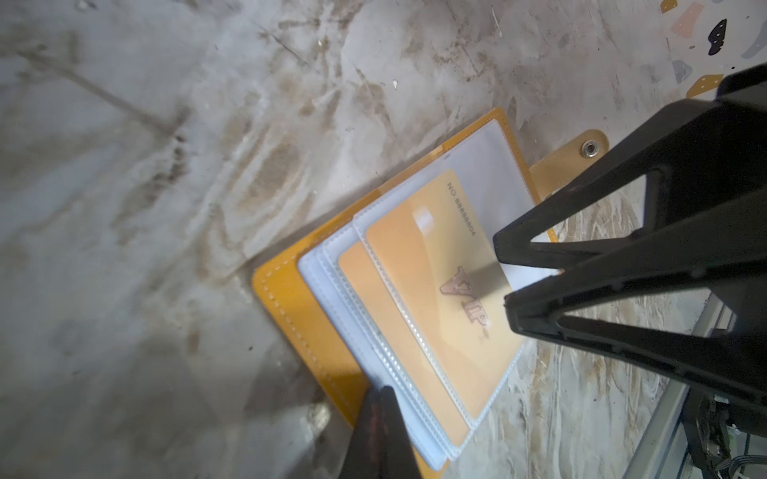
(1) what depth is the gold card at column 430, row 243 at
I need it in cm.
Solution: about 10.8 centimetres
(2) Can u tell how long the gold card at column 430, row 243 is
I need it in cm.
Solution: about 8.6 centimetres
